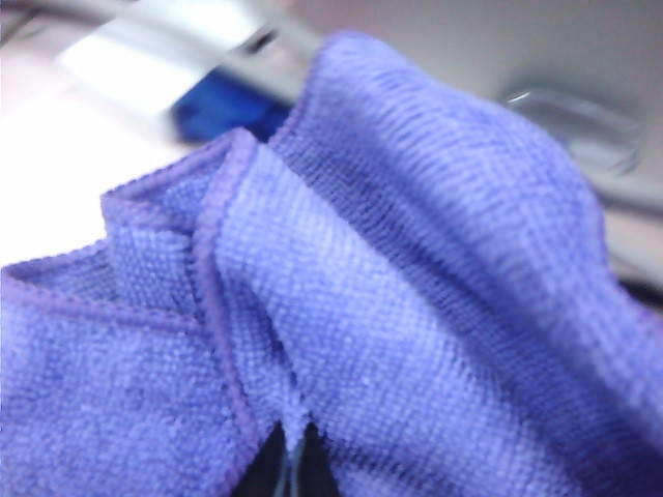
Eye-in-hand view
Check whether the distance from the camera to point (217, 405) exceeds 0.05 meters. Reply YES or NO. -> YES
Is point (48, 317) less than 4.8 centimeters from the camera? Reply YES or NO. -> NO
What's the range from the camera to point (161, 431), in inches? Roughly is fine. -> about 4 inches
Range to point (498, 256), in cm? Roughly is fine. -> about 8 centimeters
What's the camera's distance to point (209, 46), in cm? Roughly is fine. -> about 13 centimeters
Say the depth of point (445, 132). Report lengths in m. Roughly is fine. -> about 0.09 meters
